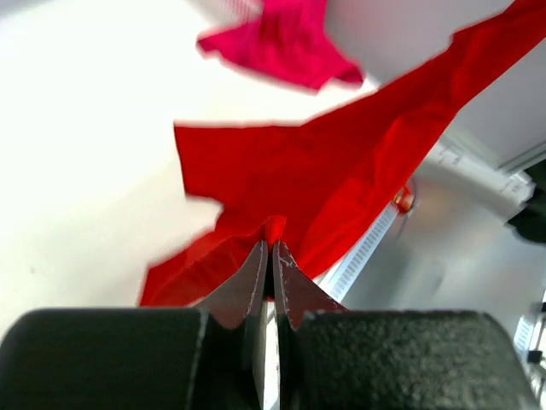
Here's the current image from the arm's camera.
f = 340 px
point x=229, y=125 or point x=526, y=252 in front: point x=229, y=125
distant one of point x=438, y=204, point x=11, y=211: point x=438, y=204
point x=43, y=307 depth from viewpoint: 47.0 centimeters
